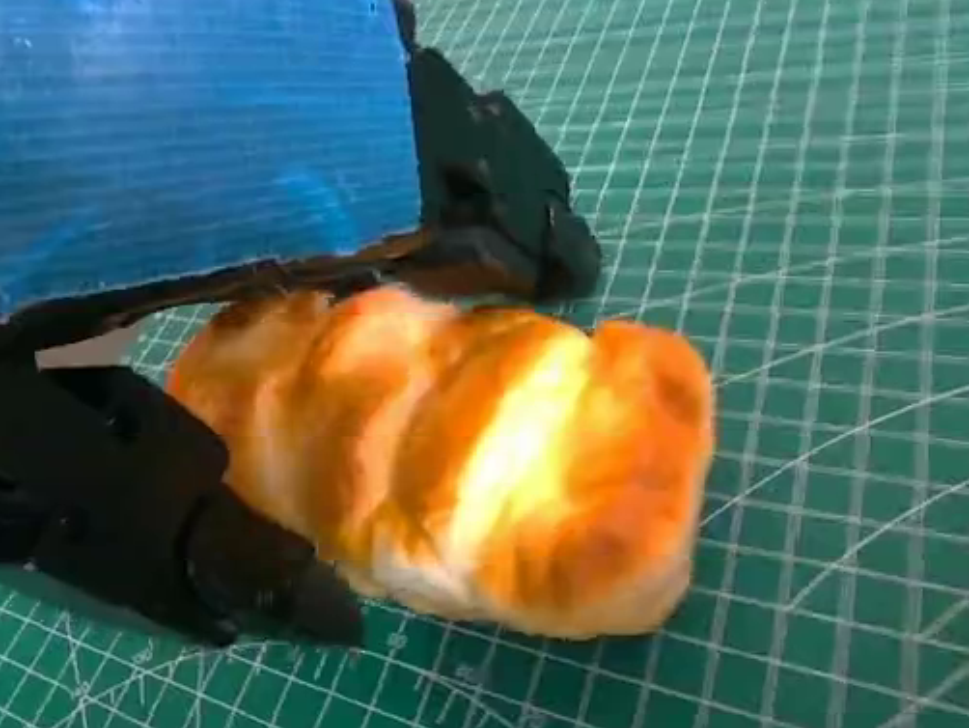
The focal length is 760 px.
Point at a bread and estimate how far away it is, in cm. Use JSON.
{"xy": [470, 458], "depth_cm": 12.1}
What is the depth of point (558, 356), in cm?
12.6
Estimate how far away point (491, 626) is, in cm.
14.5
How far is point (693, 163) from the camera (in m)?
0.20
